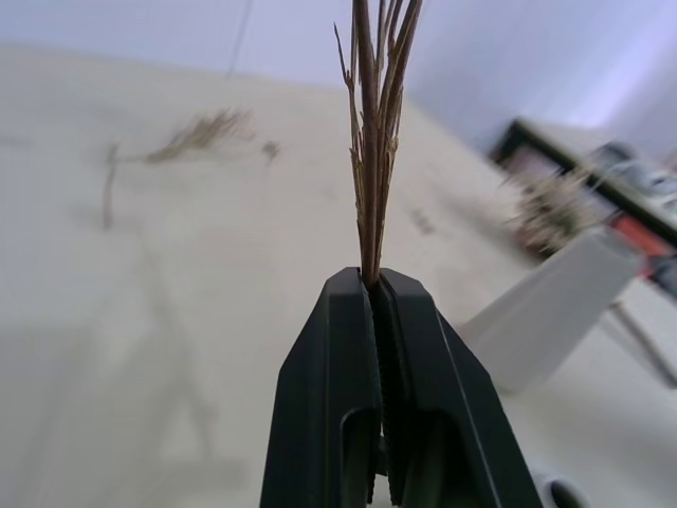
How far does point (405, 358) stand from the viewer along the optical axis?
0.07 metres

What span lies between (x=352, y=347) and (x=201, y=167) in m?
0.39

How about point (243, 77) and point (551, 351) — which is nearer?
point (551, 351)

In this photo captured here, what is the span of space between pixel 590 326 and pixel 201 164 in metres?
0.38

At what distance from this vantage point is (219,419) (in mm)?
253

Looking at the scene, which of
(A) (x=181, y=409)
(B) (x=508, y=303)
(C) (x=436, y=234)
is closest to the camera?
(A) (x=181, y=409)

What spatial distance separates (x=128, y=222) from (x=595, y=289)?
1.176ft

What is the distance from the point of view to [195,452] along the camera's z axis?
234 millimetres

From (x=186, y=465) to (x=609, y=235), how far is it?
32.0cm

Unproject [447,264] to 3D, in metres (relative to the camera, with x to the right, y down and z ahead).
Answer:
(0.125, 0.008, 0.471)

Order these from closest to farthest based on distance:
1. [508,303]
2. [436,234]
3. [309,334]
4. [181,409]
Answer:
1. [309,334]
2. [181,409]
3. [508,303]
4. [436,234]

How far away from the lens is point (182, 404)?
250 mm

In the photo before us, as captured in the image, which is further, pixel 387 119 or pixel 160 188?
pixel 160 188

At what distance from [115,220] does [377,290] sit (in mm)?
306

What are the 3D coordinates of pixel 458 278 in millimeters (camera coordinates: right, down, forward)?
(133, 24, 456)

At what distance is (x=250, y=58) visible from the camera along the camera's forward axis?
65.0 cm

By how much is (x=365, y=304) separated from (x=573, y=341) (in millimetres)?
303

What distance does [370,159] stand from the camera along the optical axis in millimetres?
89

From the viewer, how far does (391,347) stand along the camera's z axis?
0.07 metres

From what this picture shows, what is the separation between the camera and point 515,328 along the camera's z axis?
33.4 centimetres

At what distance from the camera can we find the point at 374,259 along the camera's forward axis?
0.09 metres

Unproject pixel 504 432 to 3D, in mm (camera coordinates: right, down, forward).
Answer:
(24, 25, 60)

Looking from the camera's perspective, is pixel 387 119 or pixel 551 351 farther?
pixel 551 351
